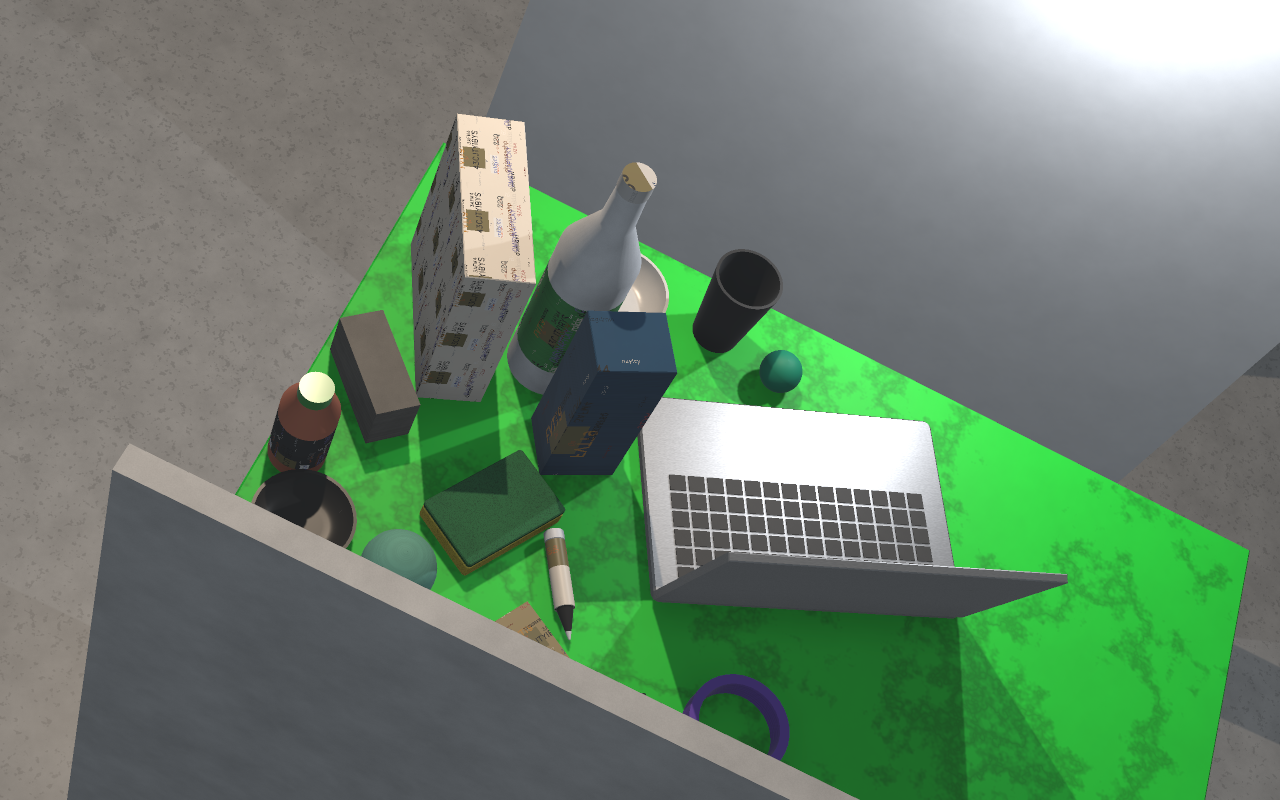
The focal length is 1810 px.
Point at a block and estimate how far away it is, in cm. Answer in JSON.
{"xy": [374, 376], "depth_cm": 160.9}
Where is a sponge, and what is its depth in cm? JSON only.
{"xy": [491, 512], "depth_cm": 161.3}
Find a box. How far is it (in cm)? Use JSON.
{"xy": [603, 392], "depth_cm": 155.1}
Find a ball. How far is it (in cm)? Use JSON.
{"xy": [780, 371], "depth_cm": 177.1}
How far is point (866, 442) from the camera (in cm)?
179.4
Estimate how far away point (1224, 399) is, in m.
3.127
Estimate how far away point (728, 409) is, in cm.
176.2
